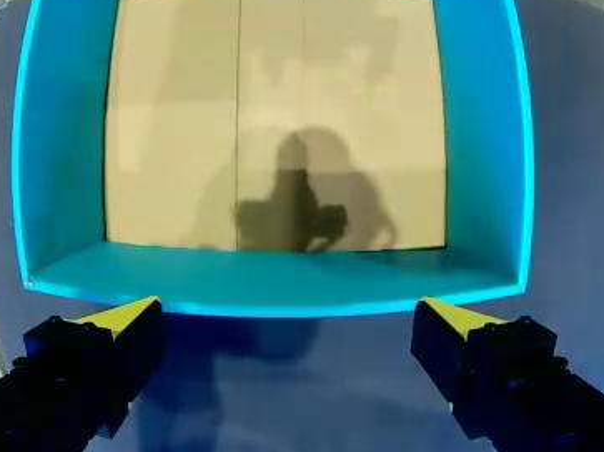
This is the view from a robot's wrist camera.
Estimate the true distance between point [80, 218] and point [39, 273]. (Unit: mm) Leave out the unit. Answer: 83
From this vantage point, how far off is point [7, 286]? (Unit: mm) Leave out the unit. Answer: 347
How far does point [42, 306] sit from point [378, 5]? (Unit: mm) Leave out the unit. Answer: 535
camera to point [42, 306] distance pls
(Unit: mm) Leave out the unit. Answer: 352
